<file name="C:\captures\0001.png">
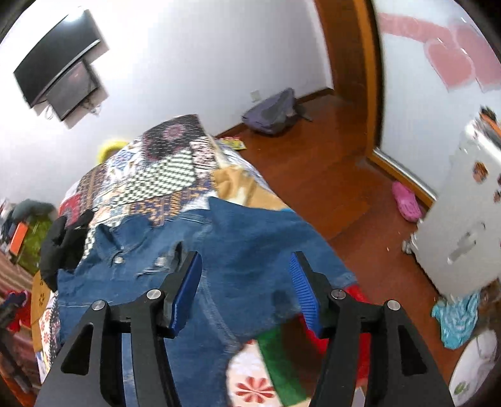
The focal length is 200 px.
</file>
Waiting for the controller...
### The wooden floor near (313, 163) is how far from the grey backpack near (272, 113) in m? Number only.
0.491

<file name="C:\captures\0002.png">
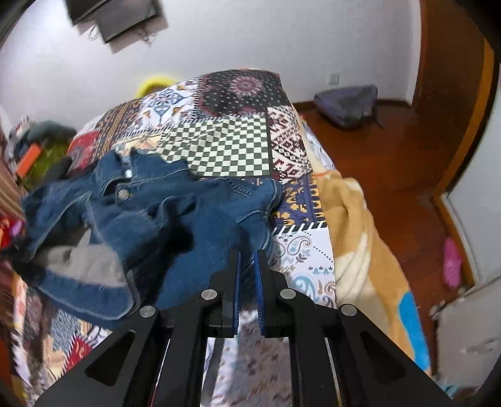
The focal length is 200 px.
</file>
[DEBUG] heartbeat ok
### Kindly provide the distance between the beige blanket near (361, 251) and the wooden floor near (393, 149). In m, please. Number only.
1.191

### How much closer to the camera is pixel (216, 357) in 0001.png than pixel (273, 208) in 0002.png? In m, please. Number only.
0.083

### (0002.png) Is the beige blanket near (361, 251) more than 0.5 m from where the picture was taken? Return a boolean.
False

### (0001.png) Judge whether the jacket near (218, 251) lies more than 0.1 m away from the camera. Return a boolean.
True

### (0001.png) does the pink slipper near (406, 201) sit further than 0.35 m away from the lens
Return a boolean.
True

